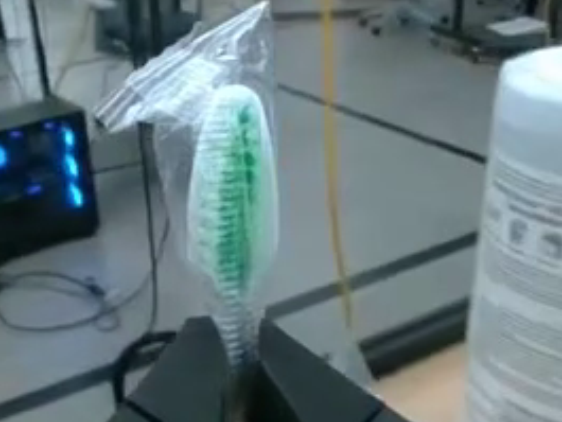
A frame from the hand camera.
- deeper of the green-bristled toothbrush at pixel (223, 206) and the spot at pixel (58, 145): The spot at pixel (58, 145)
- deeper of the spot at pixel (96, 223) and the spot at pixel (302, 13): The spot at pixel (302, 13)
- deeper of the spot at pixel (380, 221) and the spot at pixel (96, 43): The spot at pixel (96, 43)
- d(the spot at pixel (96, 223), the green-bristled toothbrush at pixel (223, 206)): 252 centimeters
- the spot at pixel (151, 249) depth from viewpoint: 240 centimeters
